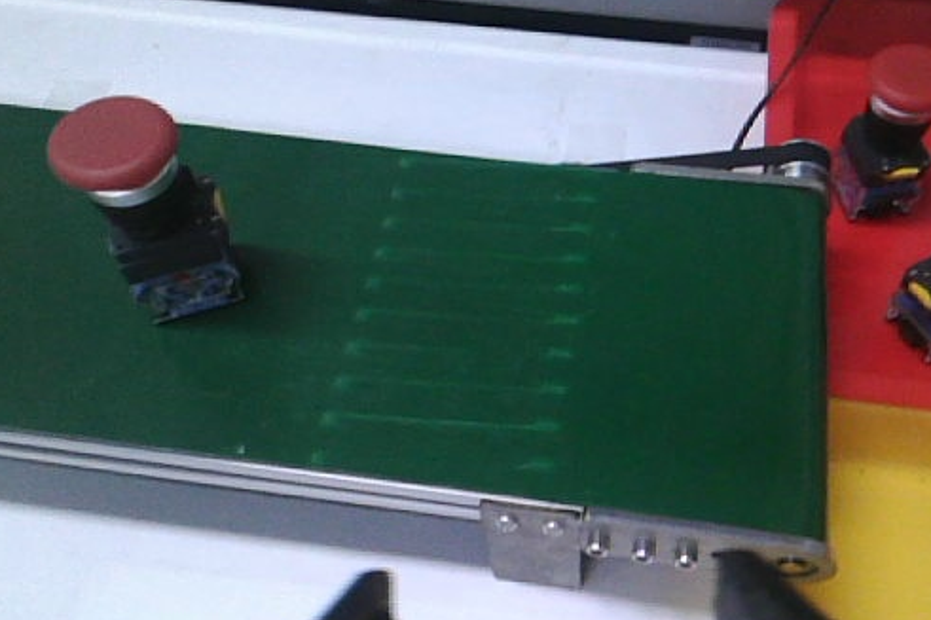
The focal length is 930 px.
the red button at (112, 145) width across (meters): 0.038
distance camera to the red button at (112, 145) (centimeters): 28.8
